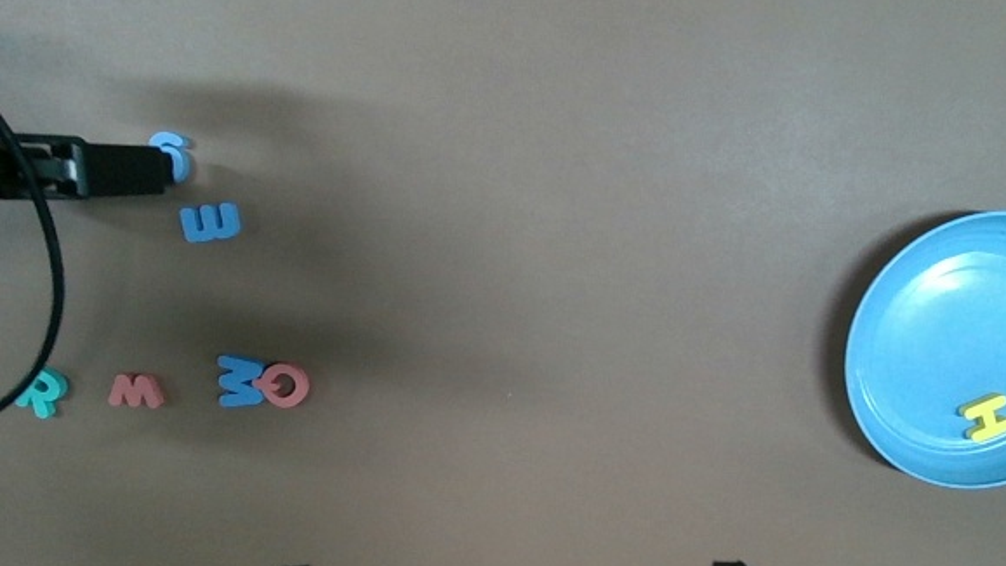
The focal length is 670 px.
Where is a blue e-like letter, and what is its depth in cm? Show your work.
Position in the image: (211, 223)
Edges: (182, 226), (239, 219)
Size in the image = sqrt((239 - 182)^2 + (226 - 219)^2) = 57 px
Actual size ≈ 4.0 cm
Depth = focal length * actual size / size in the image = 670 * 4.0 / 57 = 47.0 cm
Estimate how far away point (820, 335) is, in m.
0.482
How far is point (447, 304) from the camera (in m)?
0.476
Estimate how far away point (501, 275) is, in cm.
47.2
